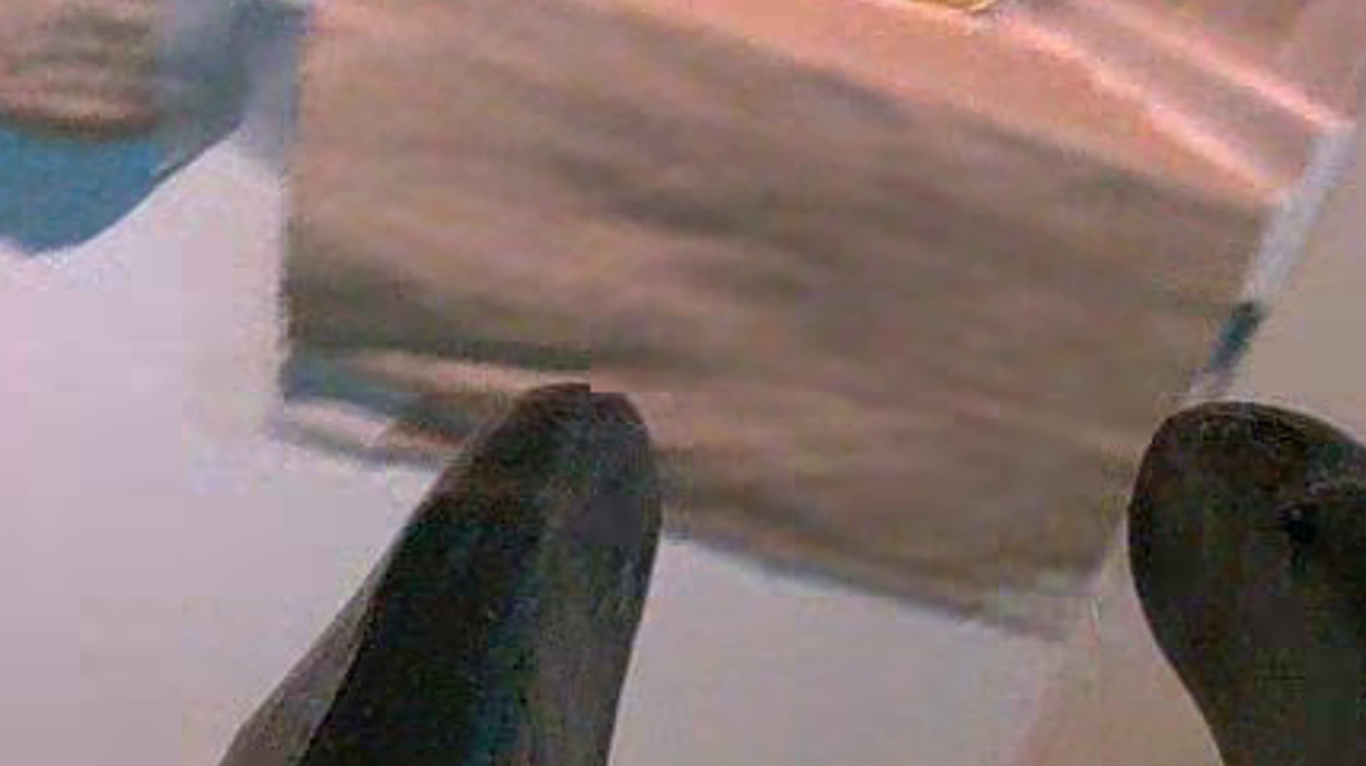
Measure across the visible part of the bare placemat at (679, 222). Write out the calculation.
True size ≈ 31.0 cm
Edges: (305, 107), (1189, 380)
Size in the image = sqrt((1189 - 305)^2 + (380 - 107)^2) = 925 px
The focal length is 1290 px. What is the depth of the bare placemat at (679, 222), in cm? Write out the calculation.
Distance from the camera = focal length * true size / size in the image = 1290 * 31.0 / 925 = 43.2 cm
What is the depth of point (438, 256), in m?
0.42
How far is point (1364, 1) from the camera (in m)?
0.45
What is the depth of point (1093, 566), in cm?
49.7
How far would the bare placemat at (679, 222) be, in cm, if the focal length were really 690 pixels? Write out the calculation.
Distance from the camera = focal length * true size / size in the image = 690 * 31.0 / 925 = 23.1 cm
